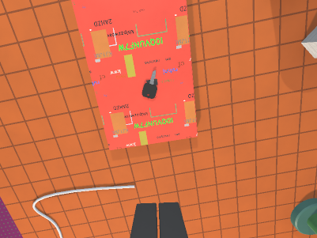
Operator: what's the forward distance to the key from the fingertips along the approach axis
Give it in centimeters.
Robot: 29.3 centimeters
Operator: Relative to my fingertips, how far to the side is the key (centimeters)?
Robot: 0.5 centimeters to the left
